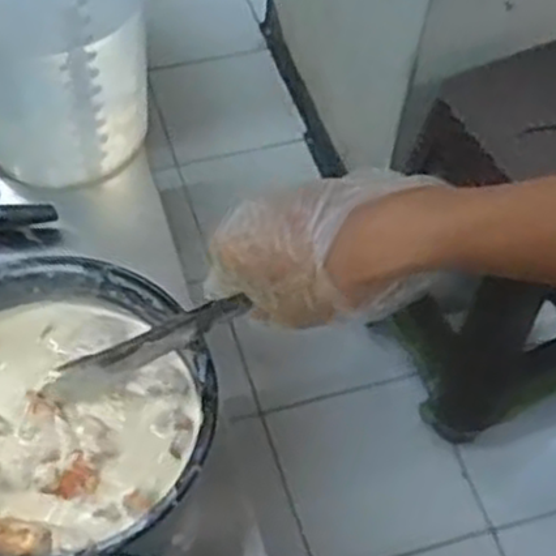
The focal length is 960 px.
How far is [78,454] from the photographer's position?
2.179ft

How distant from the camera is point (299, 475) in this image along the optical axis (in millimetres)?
1549

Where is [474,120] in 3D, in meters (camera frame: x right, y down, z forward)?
(0.255, -0.205, 1.251)

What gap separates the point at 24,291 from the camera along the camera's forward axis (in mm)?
714

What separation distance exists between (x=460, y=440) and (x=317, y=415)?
24.2 cm

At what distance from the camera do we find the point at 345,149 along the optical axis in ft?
5.406

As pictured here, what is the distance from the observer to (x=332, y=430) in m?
1.577

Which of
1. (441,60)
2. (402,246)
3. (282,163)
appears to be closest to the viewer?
(402,246)

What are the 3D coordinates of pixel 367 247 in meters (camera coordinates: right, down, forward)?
(0.046, -0.016, 0.494)

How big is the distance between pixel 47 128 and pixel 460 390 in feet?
3.143

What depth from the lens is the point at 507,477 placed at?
159.7 centimetres

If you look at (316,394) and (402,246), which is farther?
(316,394)

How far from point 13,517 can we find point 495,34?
103.4 cm

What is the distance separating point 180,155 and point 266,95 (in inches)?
11.65

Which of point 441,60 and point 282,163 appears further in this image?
point 282,163

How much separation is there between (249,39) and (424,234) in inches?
67.53

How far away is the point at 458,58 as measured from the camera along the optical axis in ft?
4.517

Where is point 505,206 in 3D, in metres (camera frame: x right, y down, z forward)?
(0.114, -0.036, 0.484)

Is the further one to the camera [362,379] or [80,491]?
[362,379]

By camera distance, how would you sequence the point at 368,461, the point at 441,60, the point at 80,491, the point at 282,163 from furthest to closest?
1. the point at 282,163
2. the point at 368,461
3. the point at 441,60
4. the point at 80,491

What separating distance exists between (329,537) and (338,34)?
818mm

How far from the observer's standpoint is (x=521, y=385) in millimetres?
1605

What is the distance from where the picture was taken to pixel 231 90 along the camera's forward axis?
2028 millimetres
